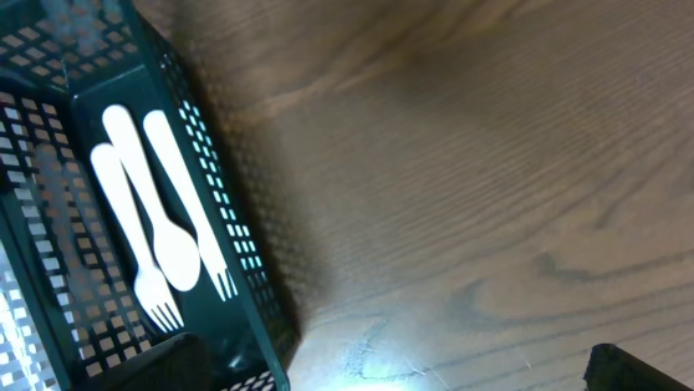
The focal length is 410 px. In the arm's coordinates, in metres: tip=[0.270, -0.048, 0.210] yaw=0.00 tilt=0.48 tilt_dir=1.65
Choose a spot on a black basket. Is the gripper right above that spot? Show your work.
Black basket: at (87, 61)
Spot straight below the gripper: (406, 280)
Offset right in the image ≈ -0.240 m
Offset up in the image ≈ 0.163 m
Image right, in the arm's axes = (cos(yaw), sin(yaw)) = (cos(0.00), sin(0.00)) = (1.000, 0.000)
Image up, in the arm's axes = (-sin(yaw), cos(yaw)) = (0.000, 1.000)
Move = offset right * image right + offset up * image up = -0.240 * (1.000, 0.000) + 0.163 * (0.000, 1.000) = (-0.240, 0.163) m
Goal = tip + move = (0.270, -0.048) + (-0.240, 0.163) = (0.030, 0.115) m
Length of the move = sqrt((-0.240)^2 + 0.163^2) = 0.290 m
Lined up (within 0.02 m)? 0.290 >= 0.02, so no
